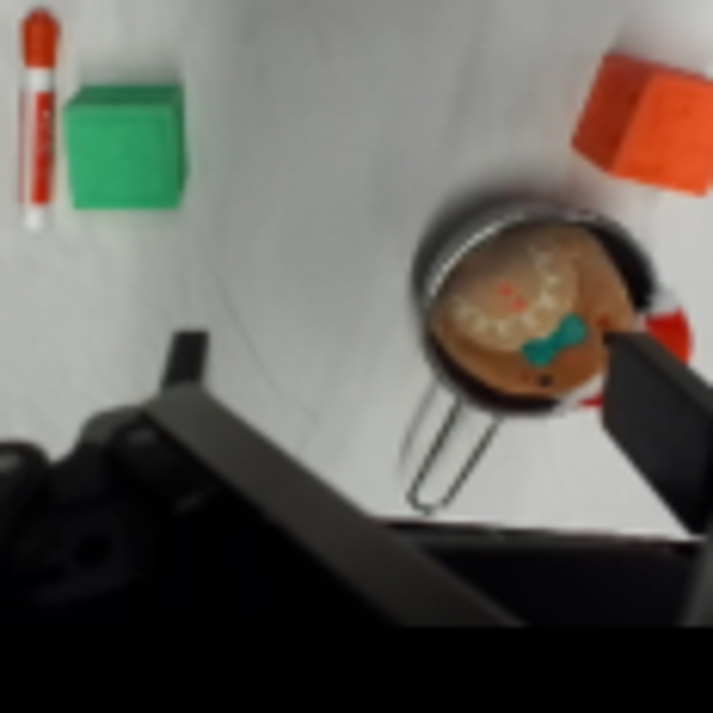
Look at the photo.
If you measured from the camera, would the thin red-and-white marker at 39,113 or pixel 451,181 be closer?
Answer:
thin red-and-white marker at 39,113
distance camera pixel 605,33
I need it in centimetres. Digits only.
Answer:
40.3
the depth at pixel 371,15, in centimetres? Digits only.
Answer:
38.0
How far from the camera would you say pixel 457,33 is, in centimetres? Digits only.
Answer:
39.2
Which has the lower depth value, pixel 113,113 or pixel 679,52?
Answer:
pixel 113,113
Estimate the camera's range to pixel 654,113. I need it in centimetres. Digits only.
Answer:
36.8
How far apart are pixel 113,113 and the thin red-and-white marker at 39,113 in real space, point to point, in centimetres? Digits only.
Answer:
6.1
